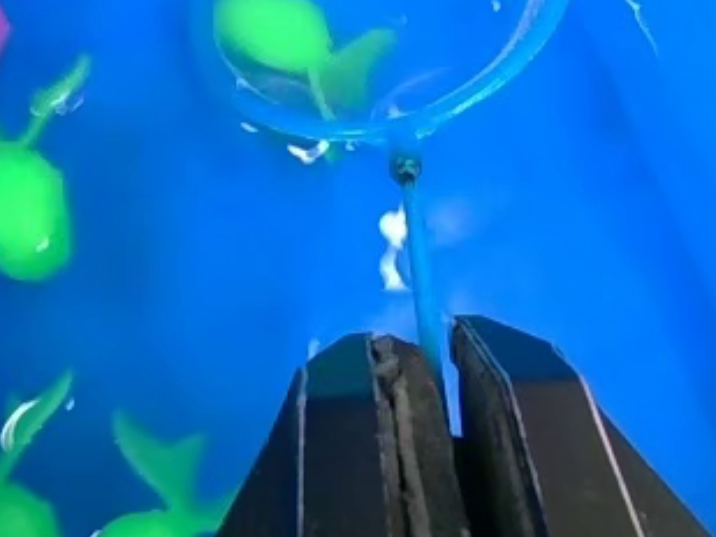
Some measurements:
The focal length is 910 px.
sensor-to-spot at (x=594, y=140) distance - 17.4 centimeters
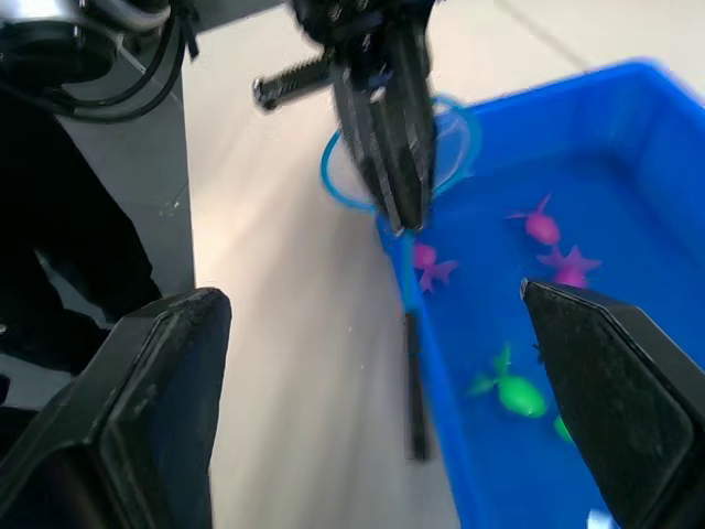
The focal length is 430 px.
sensor-to-spot at (x=101, y=45) distance - 26.5 centimeters
